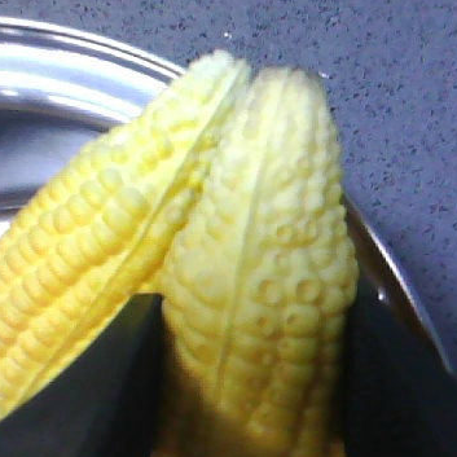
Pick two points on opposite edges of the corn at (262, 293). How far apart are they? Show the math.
Physical size: about 3.5 cm
Edges: (158, 288), (352, 298)
Size in pixels = sqrt((352 - 158)^2 + (298 - 288)^2) = 194 px
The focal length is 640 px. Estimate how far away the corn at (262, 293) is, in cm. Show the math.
Depth = focal length * physical size / size in pixels = 640 * 3.5 / 194 = 11.5 cm
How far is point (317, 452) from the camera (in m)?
0.115
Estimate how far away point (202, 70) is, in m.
0.142
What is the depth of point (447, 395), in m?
0.084
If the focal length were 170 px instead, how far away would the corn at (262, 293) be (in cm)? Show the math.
Depth = focal length * physical size / size in pixels = 170 * 3.5 / 194 = 3.1 cm
